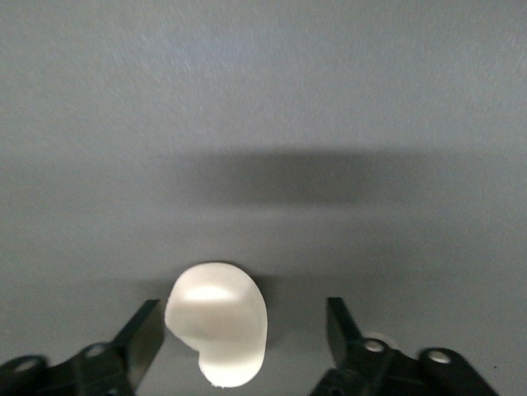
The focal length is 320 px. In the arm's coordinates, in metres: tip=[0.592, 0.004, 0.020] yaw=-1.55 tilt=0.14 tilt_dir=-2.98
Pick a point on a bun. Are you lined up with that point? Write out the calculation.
Bun: pixel (218, 322)
Where the gripper would land: (246, 322)
Error right in the picture ≈ -0.013 m
Error up in the picture ≈ 0.006 m
Picture right, in the arm's axes = (cos(yaw), sin(yaw)) = (cos(-1.55), sin(-1.55)) = (0.021, -1.000)
Picture up, in the arm's axes = (-sin(yaw), cos(yaw)) = (1.000, 0.021)
Move = error right * picture right + error up * picture up = -0.013 * (0.021, -1.000) + 0.006 * (1.000, 0.021) = (0.006, 0.013) m
Goal = tip + move = (0.592, 0.004) + (0.006, 0.013) = (0.598, 0.017) m
Distance to move = sqrt(0.006^2 + 0.013^2) = 0.014 m
Lined up (within 0.02 m)? 0.014 < 0.02, so yes
